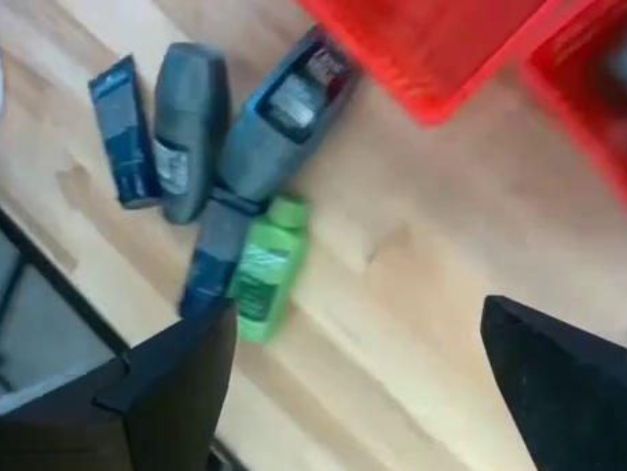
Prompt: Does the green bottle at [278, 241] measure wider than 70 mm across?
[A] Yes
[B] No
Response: B

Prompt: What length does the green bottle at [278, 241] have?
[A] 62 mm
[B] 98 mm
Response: B

